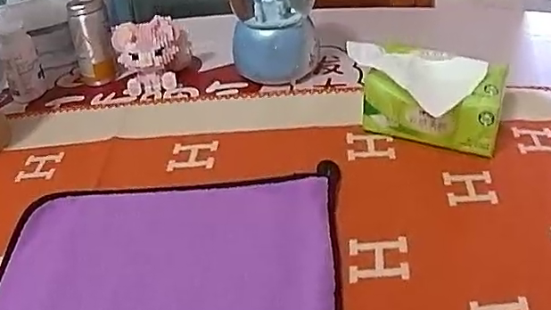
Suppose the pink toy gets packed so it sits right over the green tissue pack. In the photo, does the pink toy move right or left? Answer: right
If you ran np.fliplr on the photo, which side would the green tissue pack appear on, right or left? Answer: left
